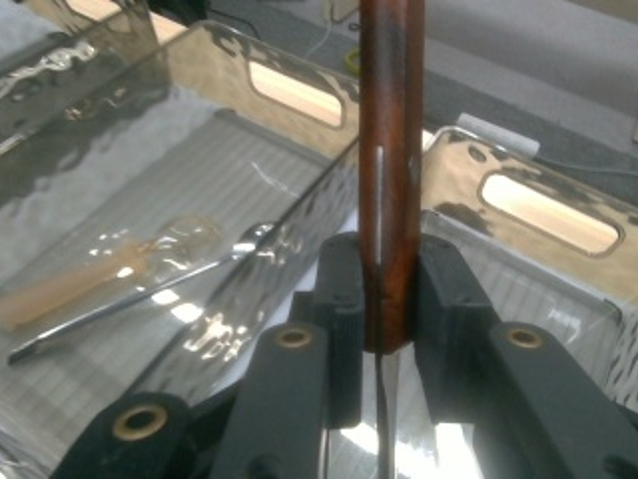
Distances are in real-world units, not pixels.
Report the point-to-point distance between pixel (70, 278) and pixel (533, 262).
about 290 millimetres
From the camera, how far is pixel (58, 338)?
about 253 millimetres
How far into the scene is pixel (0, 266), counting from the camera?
about 268 millimetres
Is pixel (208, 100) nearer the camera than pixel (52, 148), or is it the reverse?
pixel (52, 148)
